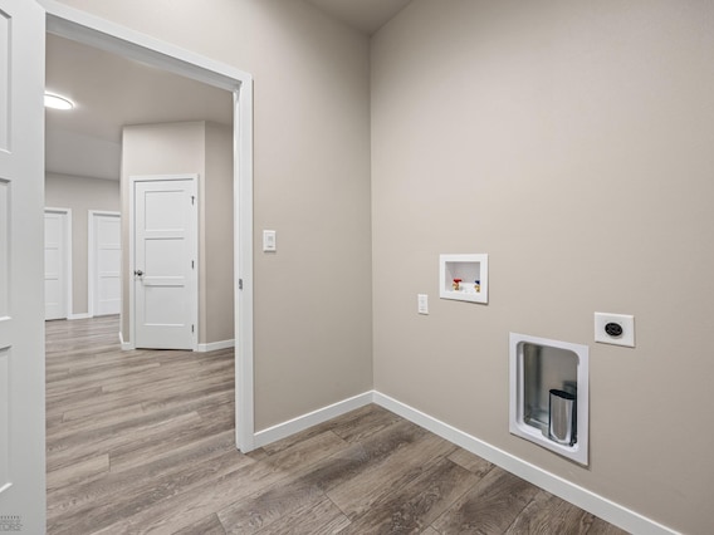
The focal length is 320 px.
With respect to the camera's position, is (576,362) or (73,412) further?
(73,412)

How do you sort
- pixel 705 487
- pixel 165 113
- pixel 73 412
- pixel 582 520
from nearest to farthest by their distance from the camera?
pixel 705 487 → pixel 582 520 → pixel 73 412 → pixel 165 113

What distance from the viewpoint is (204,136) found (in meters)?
3.73

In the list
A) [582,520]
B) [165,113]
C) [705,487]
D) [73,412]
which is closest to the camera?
[705,487]

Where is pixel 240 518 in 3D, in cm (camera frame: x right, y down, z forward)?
(-47, 102, 127)

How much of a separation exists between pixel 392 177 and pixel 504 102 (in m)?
0.78

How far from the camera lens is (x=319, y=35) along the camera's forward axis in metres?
2.03

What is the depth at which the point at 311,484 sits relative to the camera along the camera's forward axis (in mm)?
1480

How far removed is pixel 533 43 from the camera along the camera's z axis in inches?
57.6

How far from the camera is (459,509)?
52.8 inches

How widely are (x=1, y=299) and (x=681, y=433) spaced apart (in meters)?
2.35

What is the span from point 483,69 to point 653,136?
0.84m

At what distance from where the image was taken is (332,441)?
6.02 ft

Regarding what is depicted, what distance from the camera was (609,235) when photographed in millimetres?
1259

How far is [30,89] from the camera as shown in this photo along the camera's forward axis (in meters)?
1.10

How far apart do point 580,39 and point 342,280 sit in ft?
5.45

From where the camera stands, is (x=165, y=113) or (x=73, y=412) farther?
(x=165, y=113)

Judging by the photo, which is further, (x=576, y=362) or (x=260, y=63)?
(x=260, y=63)

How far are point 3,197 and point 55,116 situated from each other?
142 inches

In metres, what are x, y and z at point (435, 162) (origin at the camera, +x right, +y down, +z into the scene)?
(0.46, -0.61, 1.87)

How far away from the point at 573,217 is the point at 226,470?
78.4 inches

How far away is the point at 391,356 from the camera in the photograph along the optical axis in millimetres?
2208

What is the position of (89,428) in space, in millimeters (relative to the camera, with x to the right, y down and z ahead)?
(-1672, 1010, 1942)
